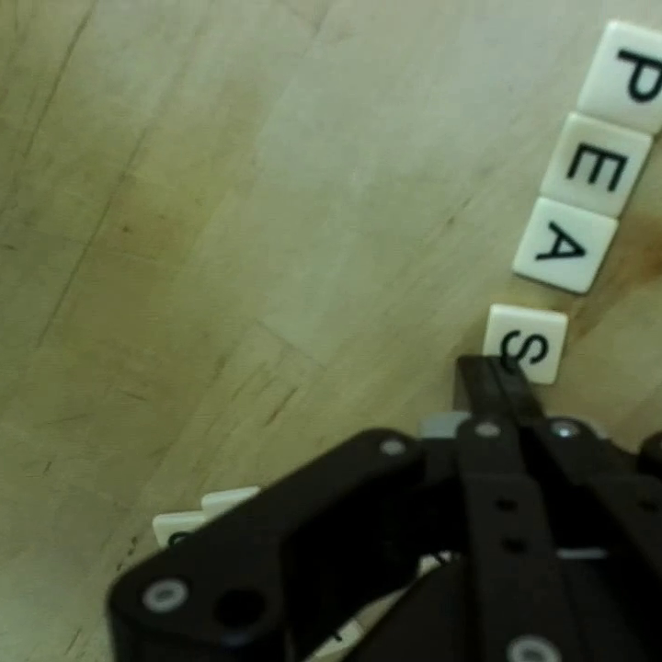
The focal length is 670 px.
The tile located at x=599, y=153 width (mm)?
Answer: 19
What distance is the tile located at x=599, y=153 from the camera at (mm)?
Answer: 148
